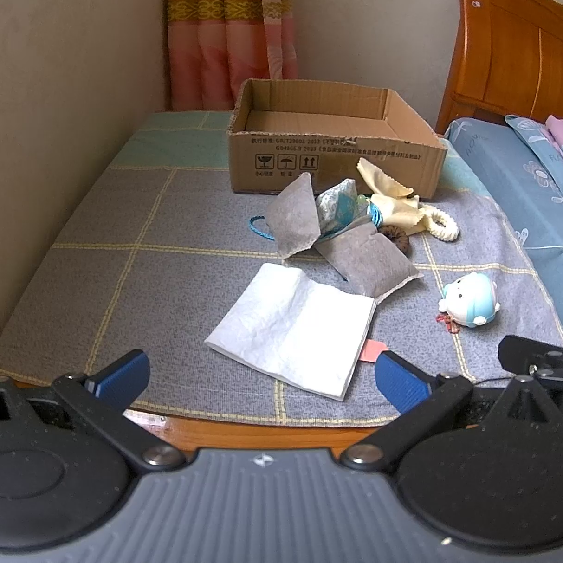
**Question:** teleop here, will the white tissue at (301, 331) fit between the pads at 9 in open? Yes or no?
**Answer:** Yes

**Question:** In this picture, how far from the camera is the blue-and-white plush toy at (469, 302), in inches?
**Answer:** Maybe 9.9 in.

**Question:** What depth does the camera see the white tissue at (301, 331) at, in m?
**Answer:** Maybe 0.265 m.

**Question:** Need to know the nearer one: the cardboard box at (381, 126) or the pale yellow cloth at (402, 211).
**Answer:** Should be the pale yellow cloth.

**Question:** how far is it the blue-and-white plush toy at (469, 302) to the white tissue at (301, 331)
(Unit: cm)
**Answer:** Around 14.4 cm, point to point.

